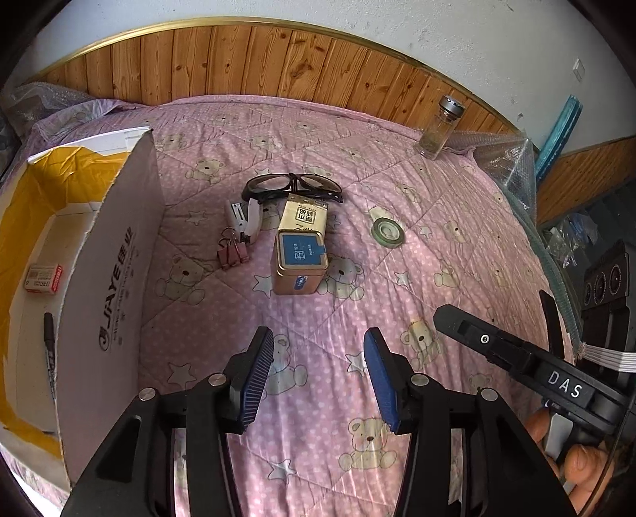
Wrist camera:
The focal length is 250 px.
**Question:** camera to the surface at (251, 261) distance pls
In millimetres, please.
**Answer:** 266 millimetres

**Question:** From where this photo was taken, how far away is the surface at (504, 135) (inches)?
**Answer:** 23.0 inches

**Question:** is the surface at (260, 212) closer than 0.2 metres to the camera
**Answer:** no

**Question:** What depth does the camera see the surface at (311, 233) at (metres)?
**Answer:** 0.246 metres

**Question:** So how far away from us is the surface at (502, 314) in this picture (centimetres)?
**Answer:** 33.2 centimetres

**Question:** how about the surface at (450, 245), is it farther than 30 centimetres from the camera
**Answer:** yes

